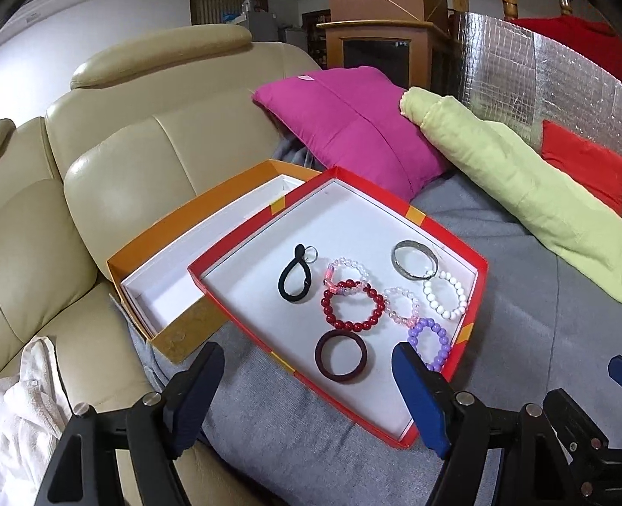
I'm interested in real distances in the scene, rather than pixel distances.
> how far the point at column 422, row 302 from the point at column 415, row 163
Best guess: 0.303 metres.
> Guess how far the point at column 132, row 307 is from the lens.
Roughly 0.270 metres.
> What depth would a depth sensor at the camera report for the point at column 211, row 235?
0.403 metres, roughly.
